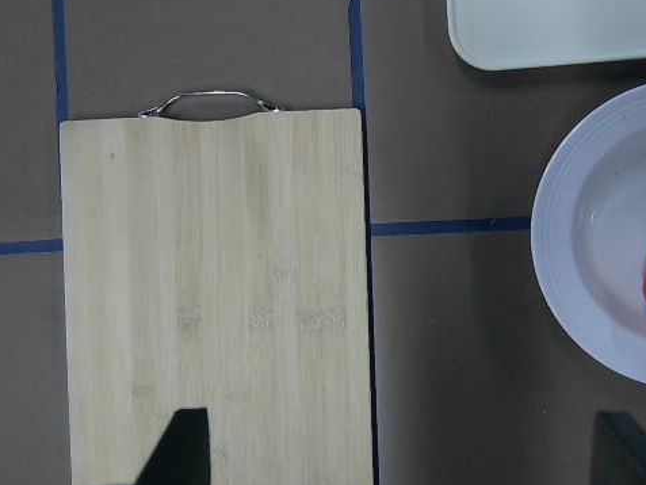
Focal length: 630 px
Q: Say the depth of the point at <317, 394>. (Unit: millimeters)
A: Approximately 505 millimeters.
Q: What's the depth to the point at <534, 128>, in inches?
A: Roughly 18.9 inches from the viewpoint.
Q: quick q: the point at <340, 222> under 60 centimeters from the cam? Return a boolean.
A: True
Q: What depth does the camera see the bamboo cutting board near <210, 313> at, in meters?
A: I'd estimate 0.510 meters.
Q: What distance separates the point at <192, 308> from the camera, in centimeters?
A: The point at <192, 308> sits about 51.1 centimeters away.
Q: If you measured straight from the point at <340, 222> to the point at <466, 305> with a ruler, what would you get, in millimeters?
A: Straight line: 119 millimeters.
